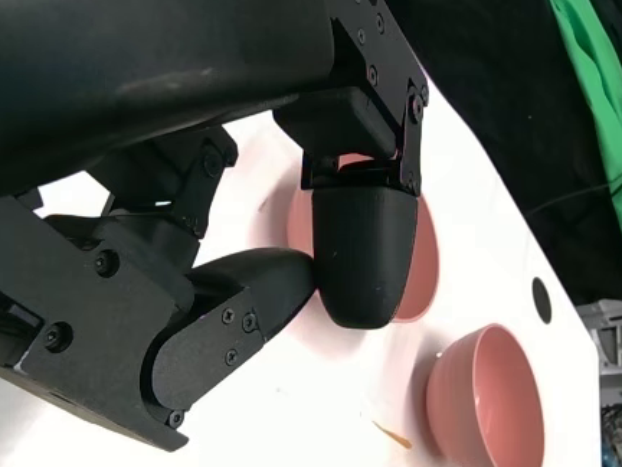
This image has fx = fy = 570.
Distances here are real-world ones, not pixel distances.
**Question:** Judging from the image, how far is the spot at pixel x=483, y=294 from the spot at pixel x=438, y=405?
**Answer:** 19 centimetres

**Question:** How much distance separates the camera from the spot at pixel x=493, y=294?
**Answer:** 58 centimetres

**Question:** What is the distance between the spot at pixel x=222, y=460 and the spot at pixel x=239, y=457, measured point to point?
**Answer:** 1 centimetre

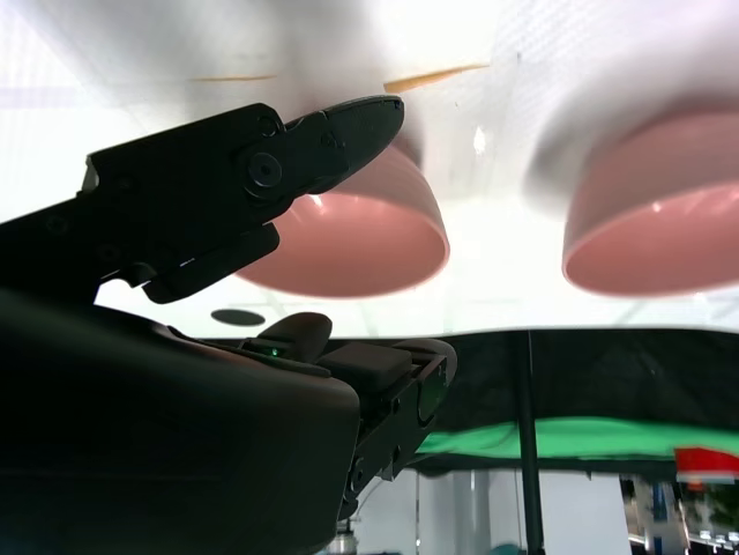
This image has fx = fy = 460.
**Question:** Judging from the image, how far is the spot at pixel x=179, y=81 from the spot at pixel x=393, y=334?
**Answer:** 43 centimetres

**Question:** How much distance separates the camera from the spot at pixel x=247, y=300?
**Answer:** 49 centimetres

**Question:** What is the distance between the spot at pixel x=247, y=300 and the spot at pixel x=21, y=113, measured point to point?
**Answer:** 29 centimetres

